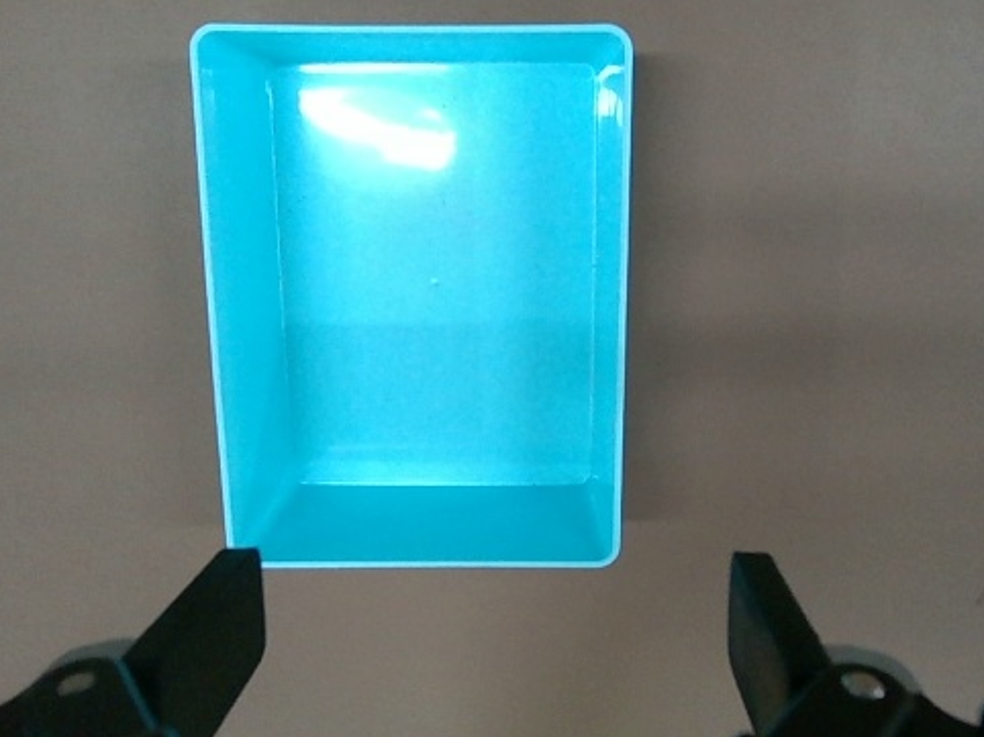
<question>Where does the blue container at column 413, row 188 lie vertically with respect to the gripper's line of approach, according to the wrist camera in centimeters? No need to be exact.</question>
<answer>up 10cm</answer>
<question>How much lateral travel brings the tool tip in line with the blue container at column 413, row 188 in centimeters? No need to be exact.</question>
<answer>left 8cm</answer>
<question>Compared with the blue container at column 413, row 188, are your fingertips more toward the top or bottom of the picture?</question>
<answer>bottom</answer>
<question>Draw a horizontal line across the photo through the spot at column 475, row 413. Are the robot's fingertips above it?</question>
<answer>no</answer>
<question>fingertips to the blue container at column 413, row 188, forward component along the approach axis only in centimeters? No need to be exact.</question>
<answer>about 39cm</answer>
